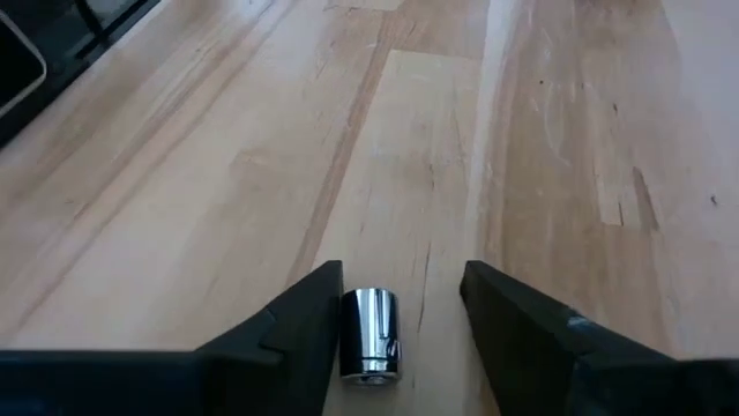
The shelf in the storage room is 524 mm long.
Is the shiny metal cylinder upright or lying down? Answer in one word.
Upright

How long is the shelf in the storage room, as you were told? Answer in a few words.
524 mm

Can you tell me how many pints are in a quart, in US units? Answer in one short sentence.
There are 2 pints in a US quart.

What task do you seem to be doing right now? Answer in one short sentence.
I seem to be picking up or putting down a small shiny metal cylinder.

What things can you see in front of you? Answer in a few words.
A shiny metal cylinder, black gripper fingers, a wooden surface and a dark object in the corner.

Estimate the true distance between the table at x=208, y=184 and the small shiny socket at x=370, y=335. (in cm) Leave out the unit.
5.6

